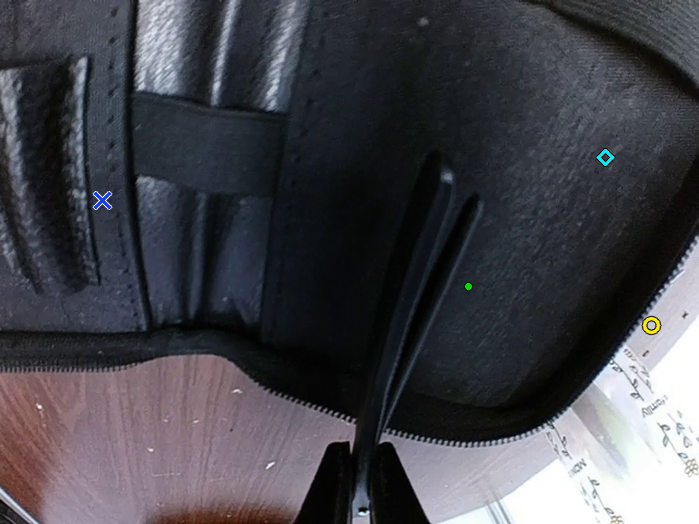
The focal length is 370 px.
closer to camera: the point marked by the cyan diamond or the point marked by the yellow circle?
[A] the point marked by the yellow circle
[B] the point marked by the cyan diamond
[B] the point marked by the cyan diamond

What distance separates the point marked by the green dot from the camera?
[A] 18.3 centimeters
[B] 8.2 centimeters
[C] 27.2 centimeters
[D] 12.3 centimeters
[B] 8.2 centimeters

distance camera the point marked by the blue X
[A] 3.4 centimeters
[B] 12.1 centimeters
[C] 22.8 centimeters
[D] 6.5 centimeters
[D] 6.5 centimeters

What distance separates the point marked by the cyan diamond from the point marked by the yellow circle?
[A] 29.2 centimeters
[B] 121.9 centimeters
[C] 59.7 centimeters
[A] 29.2 centimeters

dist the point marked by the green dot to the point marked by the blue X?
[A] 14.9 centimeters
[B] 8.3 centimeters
[B] 8.3 centimeters

